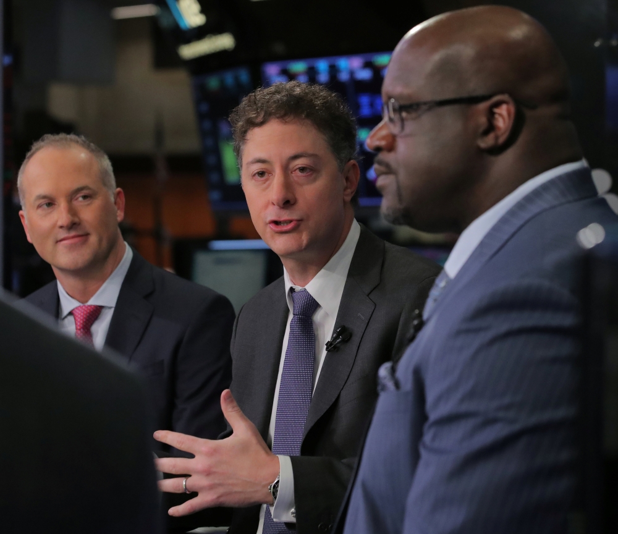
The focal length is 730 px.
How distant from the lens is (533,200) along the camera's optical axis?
91 cm

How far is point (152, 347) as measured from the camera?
6.31ft

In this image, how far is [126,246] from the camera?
213cm

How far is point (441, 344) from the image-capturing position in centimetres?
84

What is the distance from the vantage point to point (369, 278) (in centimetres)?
158

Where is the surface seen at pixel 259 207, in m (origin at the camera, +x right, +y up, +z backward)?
(-0.11, 0.13, -1.61)

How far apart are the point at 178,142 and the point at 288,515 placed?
9091 millimetres

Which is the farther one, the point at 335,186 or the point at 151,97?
the point at 151,97

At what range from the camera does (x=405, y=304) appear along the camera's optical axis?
1.51 m

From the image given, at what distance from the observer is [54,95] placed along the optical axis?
31.8 ft

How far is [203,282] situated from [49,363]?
253cm

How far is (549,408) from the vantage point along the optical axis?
2.46 ft

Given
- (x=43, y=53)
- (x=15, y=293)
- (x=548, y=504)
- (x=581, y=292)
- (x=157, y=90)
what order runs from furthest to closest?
(x=157, y=90) > (x=43, y=53) > (x=15, y=293) > (x=548, y=504) > (x=581, y=292)

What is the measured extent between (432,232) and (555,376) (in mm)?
356

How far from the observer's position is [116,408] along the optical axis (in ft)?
1.35

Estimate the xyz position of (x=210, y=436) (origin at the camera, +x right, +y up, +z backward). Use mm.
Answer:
(-250, -431, -1853)

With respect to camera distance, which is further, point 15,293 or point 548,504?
point 15,293

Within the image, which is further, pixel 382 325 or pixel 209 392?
pixel 209 392

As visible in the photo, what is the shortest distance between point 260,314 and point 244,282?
0.98 meters

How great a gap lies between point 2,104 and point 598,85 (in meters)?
2.22

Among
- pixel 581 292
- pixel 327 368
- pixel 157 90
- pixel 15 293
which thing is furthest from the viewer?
pixel 157 90

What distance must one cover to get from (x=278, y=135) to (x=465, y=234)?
722mm

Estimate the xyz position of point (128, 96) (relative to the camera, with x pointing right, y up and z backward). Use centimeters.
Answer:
(-249, 236, -1009)
